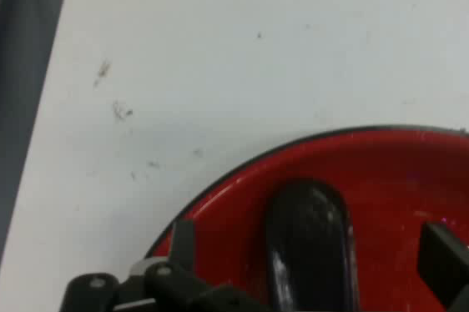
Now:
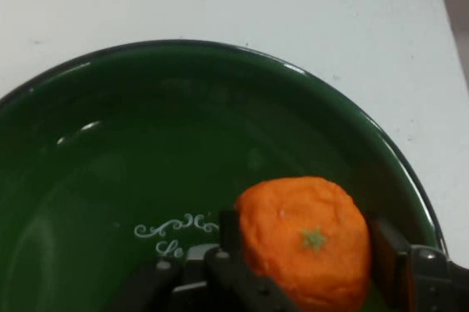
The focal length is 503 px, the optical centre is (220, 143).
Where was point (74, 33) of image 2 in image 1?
out of view
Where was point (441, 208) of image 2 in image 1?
out of view
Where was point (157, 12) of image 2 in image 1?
out of view
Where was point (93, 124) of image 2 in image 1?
out of view
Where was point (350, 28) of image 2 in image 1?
out of view
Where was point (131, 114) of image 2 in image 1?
out of view
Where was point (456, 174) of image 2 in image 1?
out of view
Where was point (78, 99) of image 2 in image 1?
out of view
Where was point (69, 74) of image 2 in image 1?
out of view
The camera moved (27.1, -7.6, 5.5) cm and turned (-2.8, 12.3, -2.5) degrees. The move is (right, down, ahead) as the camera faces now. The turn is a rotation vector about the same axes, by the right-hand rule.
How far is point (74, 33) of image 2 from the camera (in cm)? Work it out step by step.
Same point in image 1: out of view, so can't triangulate
Depth by eye ≈ 28.6 cm
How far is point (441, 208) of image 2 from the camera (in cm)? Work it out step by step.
Same point in image 1: out of view, so can't triangulate
Depth by eye ≈ 24.3 cm
